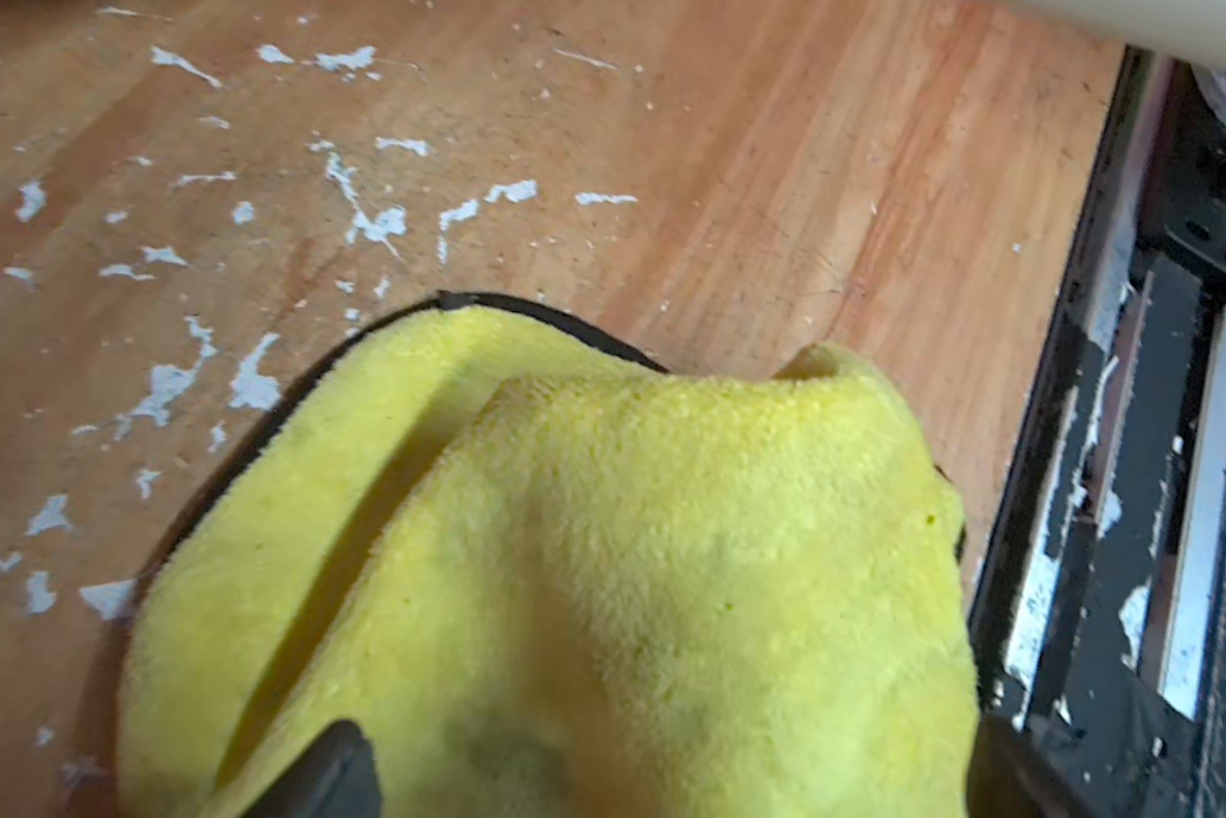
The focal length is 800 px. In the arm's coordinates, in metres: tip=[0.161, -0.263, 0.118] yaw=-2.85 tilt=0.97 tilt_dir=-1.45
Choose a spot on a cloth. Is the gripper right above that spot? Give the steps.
Cloth: pixel (609, 577)
Going straight down, the gripper lands at: (591, 752)
Gap right in the image ≈ 0.001 m
Gap up in the image ≈ 0.028 m
Image right, in the arm's axes = (cos(yaw), sin(yaw)) = (cos(-2.85), sin(-2.85)) = (-0.958, -0.287)
Image up, in the arm's axes = (-sin(yaw), cos(yaw)) = (0.287, -0.958)
Move = gap right × image right + gap up × image up = 0.001 × (-0.958, -0.287) + 0.028 × (0.287, -0.958) = (0.007, -0.027) m
Target = tip + move = (0.161, -0.263) + (0.007, -0.027) = (0.168, -0.290) m
Distance to move = √(0.007² + (-0.027)²) = 0.028 m
Lined up (within 0.02 m)? 0.028 ≥ 0.02, so no
